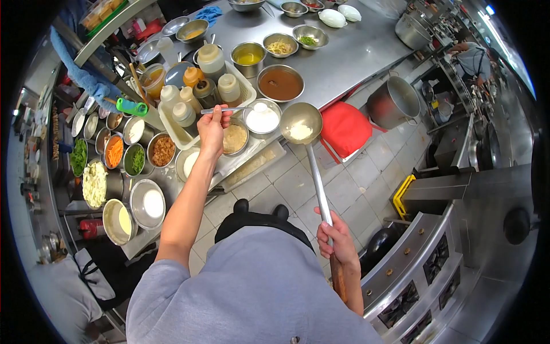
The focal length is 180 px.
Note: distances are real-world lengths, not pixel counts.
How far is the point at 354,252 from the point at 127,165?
81.8 centimetres

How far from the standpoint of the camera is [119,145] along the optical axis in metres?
0.48

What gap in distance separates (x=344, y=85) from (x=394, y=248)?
3.504ft

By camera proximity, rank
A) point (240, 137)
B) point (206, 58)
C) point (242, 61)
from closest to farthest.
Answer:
point (206, 58) → point (240, 137) → point (242, 61)

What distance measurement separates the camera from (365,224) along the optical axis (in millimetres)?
1477

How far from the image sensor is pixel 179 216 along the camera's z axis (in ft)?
1.07

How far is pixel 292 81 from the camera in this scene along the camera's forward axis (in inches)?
23.04

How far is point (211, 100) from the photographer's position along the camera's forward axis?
17.94 inches

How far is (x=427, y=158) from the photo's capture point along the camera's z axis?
1562mm

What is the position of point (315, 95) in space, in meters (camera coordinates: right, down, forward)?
(0.158, -0.320, 0.664)

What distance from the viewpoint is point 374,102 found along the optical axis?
1069mm

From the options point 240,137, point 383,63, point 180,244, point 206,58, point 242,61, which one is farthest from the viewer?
point 383,63

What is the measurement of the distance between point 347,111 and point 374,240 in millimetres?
1100

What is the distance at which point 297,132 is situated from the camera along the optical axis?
51.2cm

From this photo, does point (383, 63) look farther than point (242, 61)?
Yes

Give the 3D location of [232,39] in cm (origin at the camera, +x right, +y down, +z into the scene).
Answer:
(-20.9, -61.9, 62.4)

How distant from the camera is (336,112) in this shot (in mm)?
1088

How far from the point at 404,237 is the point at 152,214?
1.43 metres

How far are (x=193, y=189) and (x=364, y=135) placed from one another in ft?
3.58

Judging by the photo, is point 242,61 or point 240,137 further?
point 242,61

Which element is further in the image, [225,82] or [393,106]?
[393,106]

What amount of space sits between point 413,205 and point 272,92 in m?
1.49

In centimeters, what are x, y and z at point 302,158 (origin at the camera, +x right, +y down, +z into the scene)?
(21.9, -12.8, 151.4)
